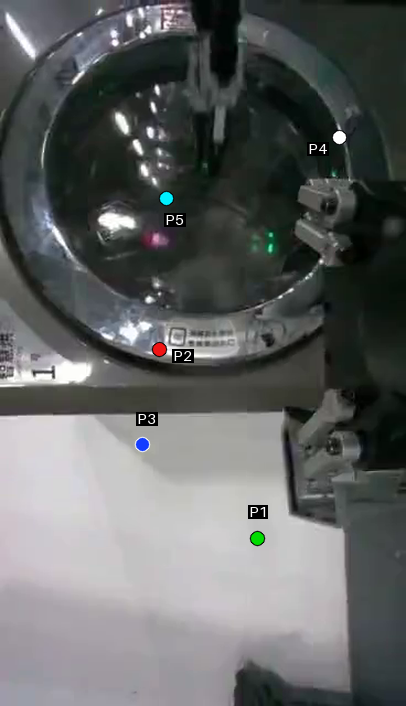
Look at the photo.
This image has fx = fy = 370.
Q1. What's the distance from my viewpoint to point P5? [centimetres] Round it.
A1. Roughly 58cm.

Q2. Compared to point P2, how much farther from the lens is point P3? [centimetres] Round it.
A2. Looks like 78cm.

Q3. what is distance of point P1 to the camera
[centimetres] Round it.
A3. It's 129cm away.

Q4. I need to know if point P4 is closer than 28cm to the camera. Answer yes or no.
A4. no

